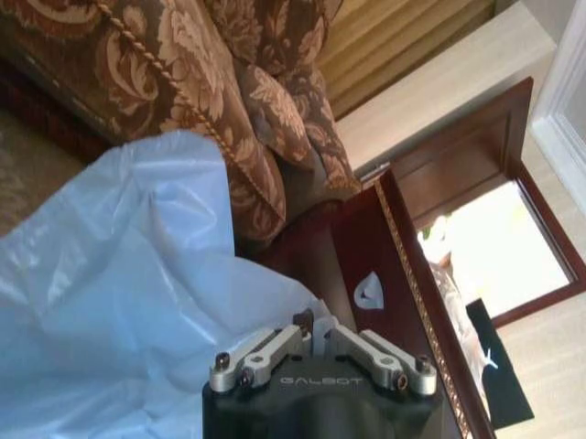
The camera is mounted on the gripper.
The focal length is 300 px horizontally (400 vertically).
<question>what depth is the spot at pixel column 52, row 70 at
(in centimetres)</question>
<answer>That's 57.3 cm.</answer>
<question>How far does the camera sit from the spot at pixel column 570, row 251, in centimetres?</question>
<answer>Estimated at 255.9 cm.</answer>
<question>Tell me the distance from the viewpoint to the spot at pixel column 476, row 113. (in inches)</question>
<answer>Roughly 93.4 in from the viewpoint.</answer>
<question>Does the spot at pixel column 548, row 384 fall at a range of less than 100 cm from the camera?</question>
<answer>No.</answer>
